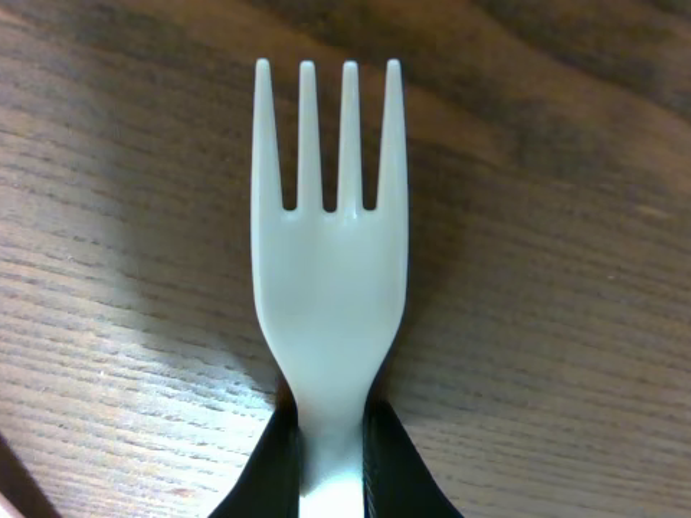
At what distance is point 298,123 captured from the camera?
0.073 meters

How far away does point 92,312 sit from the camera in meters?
0.087

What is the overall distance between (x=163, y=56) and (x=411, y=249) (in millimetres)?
50

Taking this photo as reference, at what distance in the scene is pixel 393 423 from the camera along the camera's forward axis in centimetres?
8.1

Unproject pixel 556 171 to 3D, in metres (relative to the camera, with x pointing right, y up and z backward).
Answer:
(0.035, 0.014, -0.077)

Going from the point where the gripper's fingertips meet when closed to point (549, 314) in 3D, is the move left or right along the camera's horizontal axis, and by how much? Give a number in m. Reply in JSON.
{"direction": "right", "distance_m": 0.040}

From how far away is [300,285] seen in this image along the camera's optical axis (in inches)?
3.35

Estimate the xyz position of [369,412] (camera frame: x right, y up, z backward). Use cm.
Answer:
(0.5, -3.0, -9.0)

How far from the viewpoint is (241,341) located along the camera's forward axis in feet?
0.298

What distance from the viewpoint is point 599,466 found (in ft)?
0.356

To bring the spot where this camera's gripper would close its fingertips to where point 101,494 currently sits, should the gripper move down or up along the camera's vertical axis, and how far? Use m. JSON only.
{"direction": "down", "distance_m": 0.021}

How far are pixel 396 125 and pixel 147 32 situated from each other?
3.9 cm

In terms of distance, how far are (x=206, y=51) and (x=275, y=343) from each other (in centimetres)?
5.2

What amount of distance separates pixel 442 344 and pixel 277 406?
37 millimetres

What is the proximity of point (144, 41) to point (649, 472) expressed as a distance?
0.453 ft

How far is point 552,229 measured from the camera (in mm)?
82

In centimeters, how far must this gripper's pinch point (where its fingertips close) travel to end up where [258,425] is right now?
1.9

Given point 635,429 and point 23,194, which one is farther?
point 635,429

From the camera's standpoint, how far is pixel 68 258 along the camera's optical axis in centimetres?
8.2

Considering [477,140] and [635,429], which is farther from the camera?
[635,429]

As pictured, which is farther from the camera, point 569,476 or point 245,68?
point 569,476

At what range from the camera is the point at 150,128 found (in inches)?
2.87

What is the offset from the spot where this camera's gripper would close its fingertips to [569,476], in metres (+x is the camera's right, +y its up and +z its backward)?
(0.054, -0.018, -0.015)

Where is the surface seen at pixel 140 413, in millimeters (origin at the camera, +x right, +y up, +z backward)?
(-43, -33, -98)

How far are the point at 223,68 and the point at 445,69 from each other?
33 millimetres
